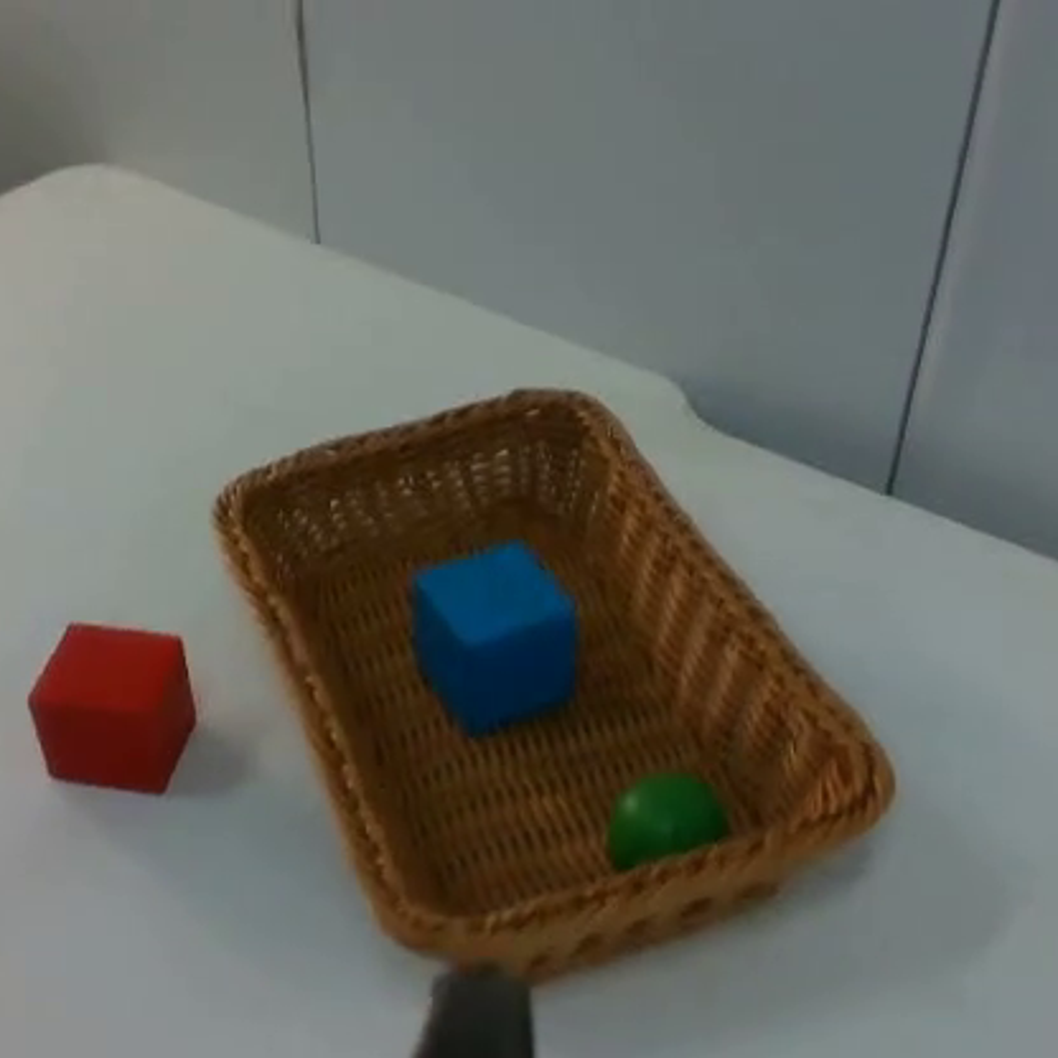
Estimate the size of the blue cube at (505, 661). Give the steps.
Physical size ≈ 7.1 cm
Endpoints: (472, 554), (523, 720)
Apparent size = √((523 - 472)² + (720 - 554)²) = 174 px
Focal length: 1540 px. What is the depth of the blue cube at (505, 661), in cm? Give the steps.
Depth = focal length × physical size / apparent size = 1540 × 7.1 / 174 = 62.8 cm
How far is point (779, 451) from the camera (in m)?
0.843
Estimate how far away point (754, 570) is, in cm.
73.3
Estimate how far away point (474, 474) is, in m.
0.725
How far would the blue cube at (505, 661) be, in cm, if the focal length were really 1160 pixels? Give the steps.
Depth = focal length × physical size / apparent size = 1160 × 7.1 / 174 = 47.3 cm
